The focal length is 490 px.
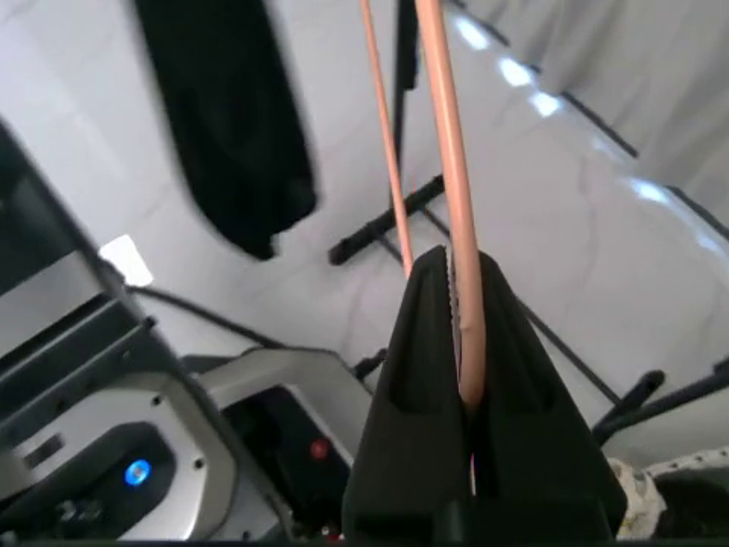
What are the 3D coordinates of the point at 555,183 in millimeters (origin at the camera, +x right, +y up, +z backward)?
(537, 254, -1345)

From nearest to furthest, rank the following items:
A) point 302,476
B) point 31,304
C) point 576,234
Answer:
point 31,304 < point 302,476 < point 576,234

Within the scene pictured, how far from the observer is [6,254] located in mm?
440

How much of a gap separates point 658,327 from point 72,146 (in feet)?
5.272

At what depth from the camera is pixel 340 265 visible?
1.252 m

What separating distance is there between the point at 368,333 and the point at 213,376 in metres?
0.405

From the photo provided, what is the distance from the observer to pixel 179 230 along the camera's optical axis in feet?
4.229

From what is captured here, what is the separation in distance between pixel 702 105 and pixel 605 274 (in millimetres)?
463

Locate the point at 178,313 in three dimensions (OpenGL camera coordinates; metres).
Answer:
(-0.427, -0.094, -1.188)

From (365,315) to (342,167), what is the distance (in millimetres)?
443

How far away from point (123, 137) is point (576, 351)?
4.353 ft

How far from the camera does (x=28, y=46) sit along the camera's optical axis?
1566mm

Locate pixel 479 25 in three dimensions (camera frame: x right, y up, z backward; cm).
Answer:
(38.1, 82.2, -160.0)

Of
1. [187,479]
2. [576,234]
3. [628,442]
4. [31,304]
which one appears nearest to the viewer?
[187,479]

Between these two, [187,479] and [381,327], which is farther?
[381,327]

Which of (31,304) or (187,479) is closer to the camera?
(187,479)

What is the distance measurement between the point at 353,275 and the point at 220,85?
760 millimetres

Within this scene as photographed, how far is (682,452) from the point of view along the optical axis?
1.023 meters

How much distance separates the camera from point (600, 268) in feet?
4.025

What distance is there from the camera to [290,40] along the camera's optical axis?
1592 millimetres

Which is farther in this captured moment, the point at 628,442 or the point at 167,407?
the point at 628,442

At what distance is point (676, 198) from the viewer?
128.9cm

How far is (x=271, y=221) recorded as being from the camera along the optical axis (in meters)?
0.618
